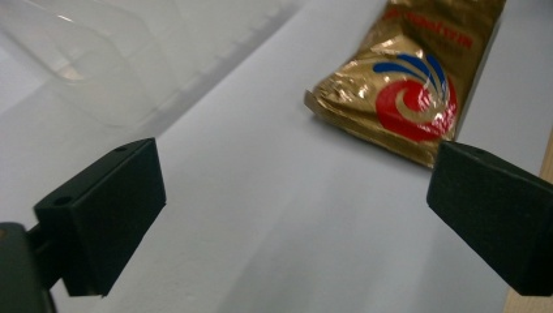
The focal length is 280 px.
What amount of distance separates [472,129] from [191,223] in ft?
0.61

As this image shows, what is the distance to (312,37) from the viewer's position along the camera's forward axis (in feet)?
0.84

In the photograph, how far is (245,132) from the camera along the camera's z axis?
200mm

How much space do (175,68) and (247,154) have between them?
0.302ft

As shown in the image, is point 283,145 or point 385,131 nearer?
point 385,131

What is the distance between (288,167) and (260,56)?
11.8 cm

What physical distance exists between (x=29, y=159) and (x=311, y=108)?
0.679 feet

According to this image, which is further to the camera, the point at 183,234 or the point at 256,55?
the point at 256,55

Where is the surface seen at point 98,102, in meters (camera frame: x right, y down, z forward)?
(-0.117, -0.036, 0.185)

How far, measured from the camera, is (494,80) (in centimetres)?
20.6

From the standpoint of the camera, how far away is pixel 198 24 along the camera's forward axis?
0.21 meters

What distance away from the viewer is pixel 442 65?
177mm

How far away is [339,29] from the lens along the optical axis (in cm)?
25.8

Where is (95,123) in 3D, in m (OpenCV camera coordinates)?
(-0.142, -0.026, 0.221)

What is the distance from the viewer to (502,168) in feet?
0.23

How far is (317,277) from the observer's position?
5.56 inches

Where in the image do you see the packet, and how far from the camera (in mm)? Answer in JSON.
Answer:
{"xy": [404, 84], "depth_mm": 173}
